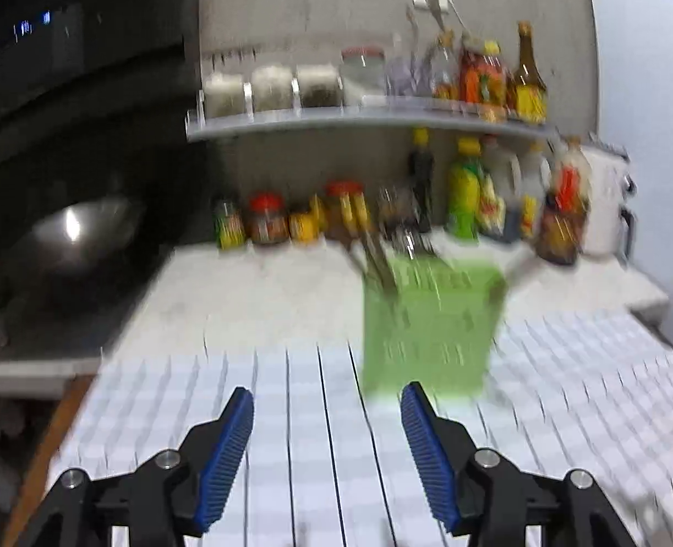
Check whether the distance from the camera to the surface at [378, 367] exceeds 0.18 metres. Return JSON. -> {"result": true}
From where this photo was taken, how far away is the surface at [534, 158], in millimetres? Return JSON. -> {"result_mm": 699}
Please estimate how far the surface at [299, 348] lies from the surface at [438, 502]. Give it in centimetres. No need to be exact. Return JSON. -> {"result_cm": 37}
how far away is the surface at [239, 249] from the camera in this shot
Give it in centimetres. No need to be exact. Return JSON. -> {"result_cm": 74}
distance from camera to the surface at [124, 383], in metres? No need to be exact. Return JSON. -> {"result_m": 0.36}
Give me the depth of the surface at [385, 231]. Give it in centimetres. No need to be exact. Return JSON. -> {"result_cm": 75}
